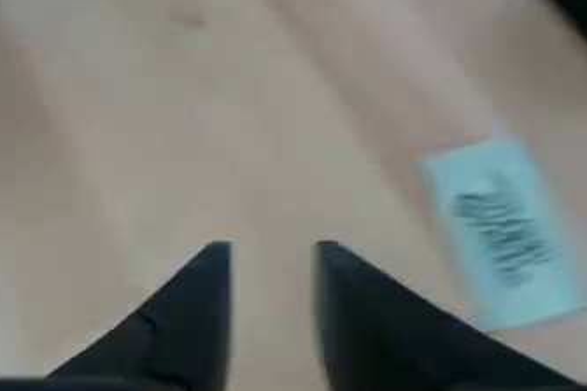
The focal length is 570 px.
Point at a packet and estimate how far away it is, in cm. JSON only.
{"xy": [505, 234], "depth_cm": 19.3}
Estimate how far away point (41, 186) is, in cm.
21.4
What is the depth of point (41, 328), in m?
0.198
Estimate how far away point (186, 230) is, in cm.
20.3
